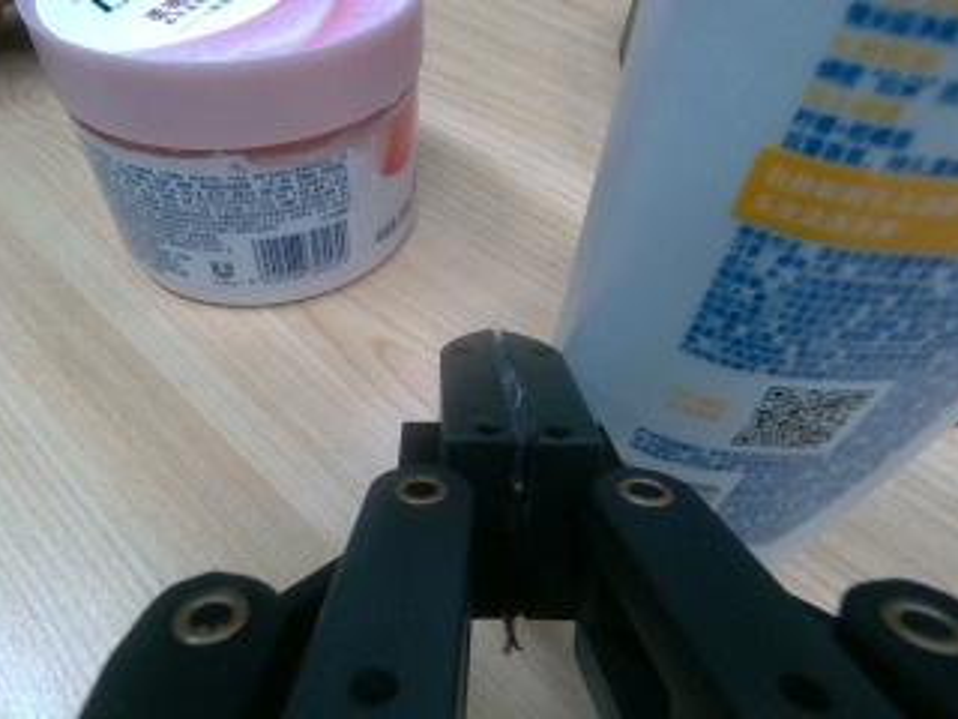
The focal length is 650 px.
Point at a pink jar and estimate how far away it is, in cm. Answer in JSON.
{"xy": [238, 100], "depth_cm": 13.6}
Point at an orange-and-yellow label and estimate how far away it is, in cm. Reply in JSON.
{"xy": [947, 220], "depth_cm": 5.5}
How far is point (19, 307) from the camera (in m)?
0.179
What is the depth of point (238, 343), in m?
0.174
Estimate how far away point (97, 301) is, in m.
0.182
